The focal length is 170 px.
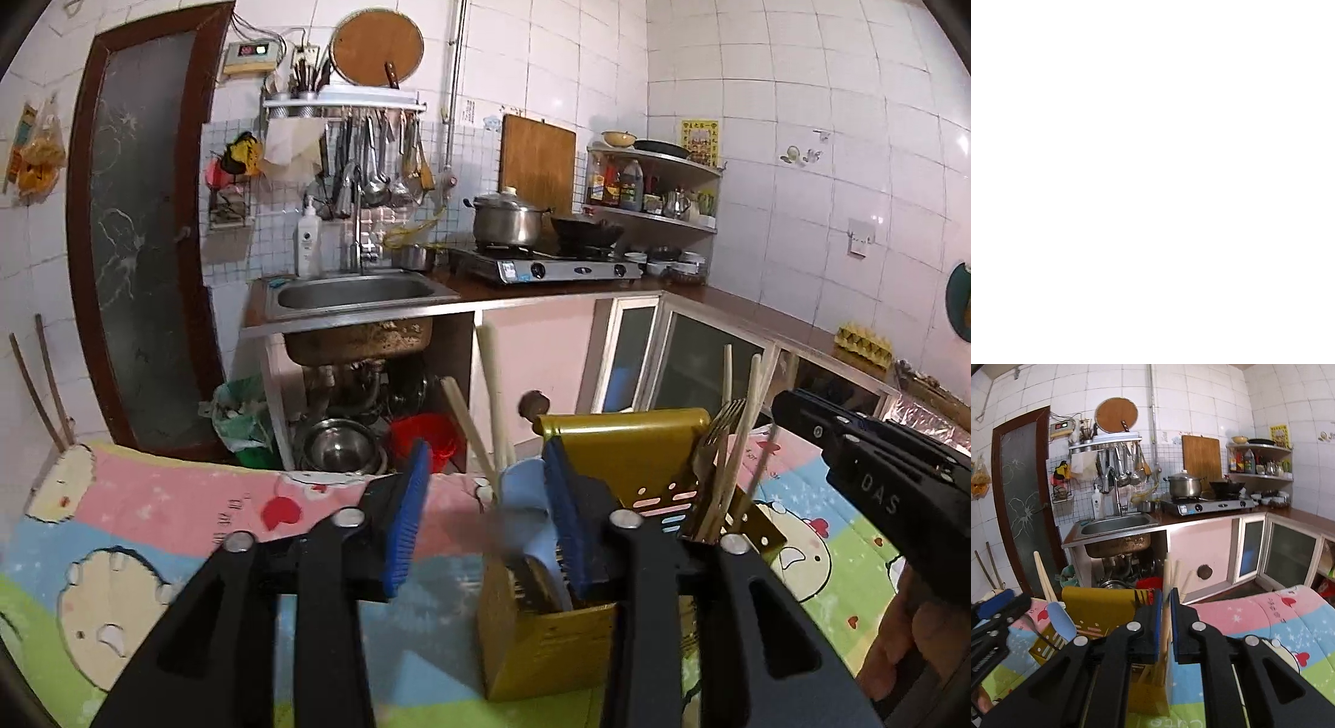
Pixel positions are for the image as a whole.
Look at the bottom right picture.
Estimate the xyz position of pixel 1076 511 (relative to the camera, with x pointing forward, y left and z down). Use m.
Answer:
(1.363, 0.661, -0.291)

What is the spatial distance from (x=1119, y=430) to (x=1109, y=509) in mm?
692

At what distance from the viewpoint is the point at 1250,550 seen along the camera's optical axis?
131.5 cm

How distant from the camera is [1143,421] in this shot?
1.239 metres

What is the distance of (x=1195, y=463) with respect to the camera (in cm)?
148.6

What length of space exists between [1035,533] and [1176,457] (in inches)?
58.31

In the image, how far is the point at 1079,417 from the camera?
106.0 centimetres

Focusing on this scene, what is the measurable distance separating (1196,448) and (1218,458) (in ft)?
0.881

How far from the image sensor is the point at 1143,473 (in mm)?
1339

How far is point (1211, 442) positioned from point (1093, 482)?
121.3 cm

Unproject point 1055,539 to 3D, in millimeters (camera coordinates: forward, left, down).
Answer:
(1386, 877, -58)

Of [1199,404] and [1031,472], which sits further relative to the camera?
[1199,404]

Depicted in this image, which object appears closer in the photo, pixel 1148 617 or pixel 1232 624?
pixel 1148 617

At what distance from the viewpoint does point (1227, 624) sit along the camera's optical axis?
28.1cm

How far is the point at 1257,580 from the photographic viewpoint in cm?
145.7

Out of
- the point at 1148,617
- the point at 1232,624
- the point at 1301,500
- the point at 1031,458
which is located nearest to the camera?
the point at 1148,617

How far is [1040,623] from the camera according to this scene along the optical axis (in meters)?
0.315
